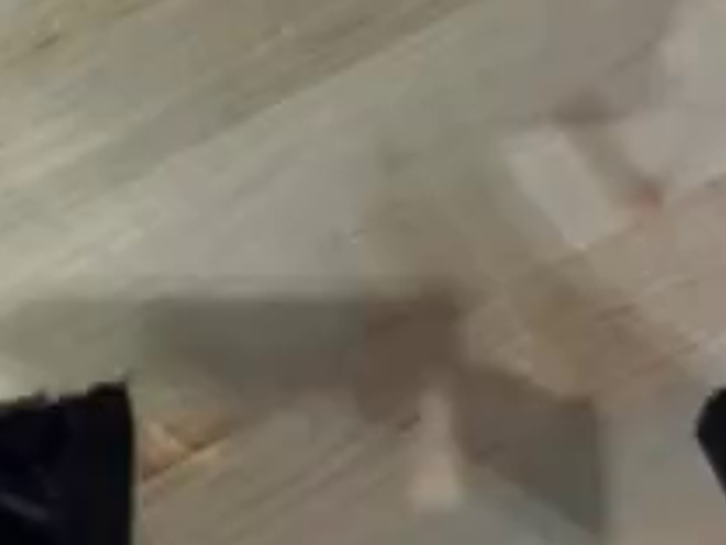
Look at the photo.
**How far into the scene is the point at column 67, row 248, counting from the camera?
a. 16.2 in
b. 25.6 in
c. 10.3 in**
a

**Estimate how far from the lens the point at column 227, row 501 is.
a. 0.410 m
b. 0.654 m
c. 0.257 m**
a

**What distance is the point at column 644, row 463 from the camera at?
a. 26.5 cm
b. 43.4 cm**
b

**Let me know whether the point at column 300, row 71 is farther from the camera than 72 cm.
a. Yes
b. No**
b

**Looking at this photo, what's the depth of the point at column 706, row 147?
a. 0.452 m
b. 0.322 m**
a

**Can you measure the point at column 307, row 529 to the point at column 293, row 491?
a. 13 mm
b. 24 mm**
a

